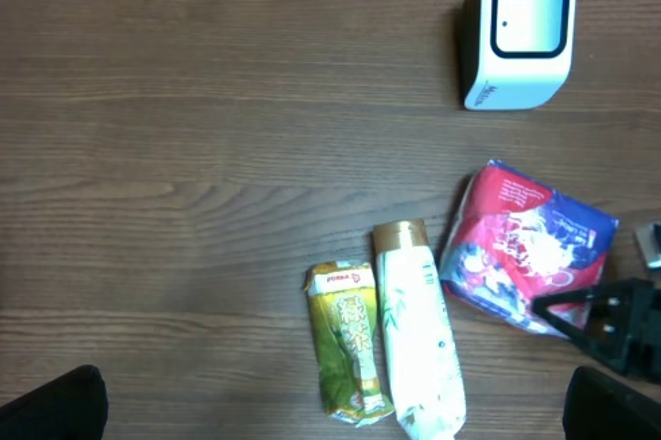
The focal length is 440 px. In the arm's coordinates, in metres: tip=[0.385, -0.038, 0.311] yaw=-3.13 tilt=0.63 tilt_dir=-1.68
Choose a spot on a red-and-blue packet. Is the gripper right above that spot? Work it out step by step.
Red-and-blue packet: at (531, 240)
Going straight down, the gripper lands at: (295, 330)
Gap right in the picture ≈ 0.198 m
Gap up in the picture ≈ 0.080 m
Picture right, in the arm's axes = (cos(yaw), sin(yaw)) = (cos(-3.13), sin(-3.13)) = (-1.000, -0.012)
Picture up, in the arm's axes = (-sin(yaw), cos(yaw)) = (0.012, -1.000)
Move = gap right × picture right + gap up × picture up = 0.198 × (-1.000, -0.012) + 0.080 × (0.012, -1.000) = (-0.197, -0.082) m
New position = tip + move = (0.385, -0.038) + (-0.197, -0.082) = (0.188, -0.120) m
Length of the move = √((-0.197)² + (-0.082)²) = 0.213 m
Lined up (within 0.02 m)? 0.213 ≥ 0.02, so no
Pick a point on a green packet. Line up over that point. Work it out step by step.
Green packet: at (342, 287)
Going straight down, the gripper lands at: (295, 330)
Gap right in the picture ≈ 0.038 m
Gap up in the picture ≈ 0.038 m
Picture right, in the arm's axes = (cos(yaw), sin(yaw)) = (cos(-3.13), sin(-3.13)) = (-1.000, -0.012)
Picture up, in the arm's axes = (-sin(yaw), cos(yaw)) = (0.012, -1.000)
Move = gap right × picture right + gap up × picture up = 0.038 × (-1.000, -0.012) + 0.038 × (0.012, -1.000) = (-0.038, -0.038) m
New position = tip + move = (0.385, -0.038) + (-0.038, -0.038) = (0.347, -0.076) m
Length of the move = √((-0.038)² + (-0.038)²) = 0.054 m
Lined up before the move (within 0.02 m)? 0.054 ≥ 0.02, so no
